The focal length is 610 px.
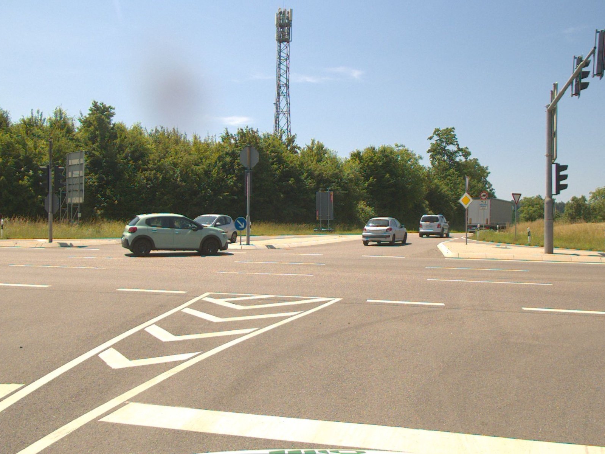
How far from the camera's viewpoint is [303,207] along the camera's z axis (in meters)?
68.8

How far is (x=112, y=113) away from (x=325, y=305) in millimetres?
53158

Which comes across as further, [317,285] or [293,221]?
[293,221]

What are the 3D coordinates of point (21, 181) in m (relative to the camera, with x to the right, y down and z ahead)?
(-23.13, -3.59, 49.64)

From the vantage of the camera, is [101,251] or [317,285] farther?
[101,251]

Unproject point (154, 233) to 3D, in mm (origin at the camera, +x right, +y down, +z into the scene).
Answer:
(-5389, 238, 22122)

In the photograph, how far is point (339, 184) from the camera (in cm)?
7441

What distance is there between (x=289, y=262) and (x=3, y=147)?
37913 mm

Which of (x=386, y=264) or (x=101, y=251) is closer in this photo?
(x=386, y=264)

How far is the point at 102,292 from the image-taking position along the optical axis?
12399 millimetres

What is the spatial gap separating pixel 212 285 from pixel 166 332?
5612 millimetres

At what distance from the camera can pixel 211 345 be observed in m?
7.45

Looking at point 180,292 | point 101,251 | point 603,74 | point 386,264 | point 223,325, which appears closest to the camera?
point 223,325

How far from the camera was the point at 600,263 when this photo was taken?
70.4ft

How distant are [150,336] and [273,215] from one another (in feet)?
185

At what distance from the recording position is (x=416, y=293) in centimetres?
1323

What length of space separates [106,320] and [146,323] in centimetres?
69

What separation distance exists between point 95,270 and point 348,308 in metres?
8.91

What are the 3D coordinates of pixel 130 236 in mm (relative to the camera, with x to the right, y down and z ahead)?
(-6201, 315, 21828)

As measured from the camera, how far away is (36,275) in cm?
1567

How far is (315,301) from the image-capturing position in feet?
38.9

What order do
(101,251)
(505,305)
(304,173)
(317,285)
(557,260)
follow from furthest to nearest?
1. (304,173)
2. (101,251)
3. (557,260)
4. (317,285)
5. (505,305)

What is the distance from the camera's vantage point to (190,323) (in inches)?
354
